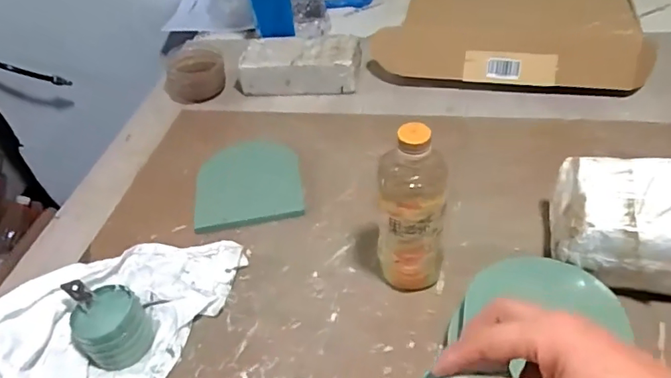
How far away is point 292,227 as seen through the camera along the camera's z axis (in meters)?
0.69

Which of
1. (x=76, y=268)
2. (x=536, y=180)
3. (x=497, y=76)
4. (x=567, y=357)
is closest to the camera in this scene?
(x=567, y=357)

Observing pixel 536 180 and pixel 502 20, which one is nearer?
pixel 536 180

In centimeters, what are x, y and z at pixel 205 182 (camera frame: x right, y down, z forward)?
(-18.2, -0.9, 72.0)

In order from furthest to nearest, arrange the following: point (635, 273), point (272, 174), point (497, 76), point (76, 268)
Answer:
point (497, 76) → point (272, 174) → point (76, 268) → point (635, 273)

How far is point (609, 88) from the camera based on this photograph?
31.91 inches

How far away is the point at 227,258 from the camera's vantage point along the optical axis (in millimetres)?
618

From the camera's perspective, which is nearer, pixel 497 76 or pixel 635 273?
pixel 635 273

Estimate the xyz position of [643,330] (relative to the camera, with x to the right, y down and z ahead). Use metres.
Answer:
(0.312, 0.143, 0.522)

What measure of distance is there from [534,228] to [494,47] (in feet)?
1.18

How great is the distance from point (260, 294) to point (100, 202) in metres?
0.35

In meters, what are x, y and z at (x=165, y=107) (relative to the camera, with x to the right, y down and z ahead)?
(-0.309, -0.149, 0.937)

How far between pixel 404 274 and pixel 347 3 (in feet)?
2.67

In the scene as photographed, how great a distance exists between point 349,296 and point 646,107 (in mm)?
566

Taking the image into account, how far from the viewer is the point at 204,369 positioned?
535 mm

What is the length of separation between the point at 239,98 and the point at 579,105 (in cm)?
59.0

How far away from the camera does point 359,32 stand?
118.7 cm

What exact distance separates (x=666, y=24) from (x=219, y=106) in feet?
2.95

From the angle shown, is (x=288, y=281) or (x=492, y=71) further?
(x=492, y=71)

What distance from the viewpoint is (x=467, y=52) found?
33.87 inches

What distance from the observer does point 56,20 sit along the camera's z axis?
4.248 ft

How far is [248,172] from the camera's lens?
73.3 cm

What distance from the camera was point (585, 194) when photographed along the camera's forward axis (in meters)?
0.53
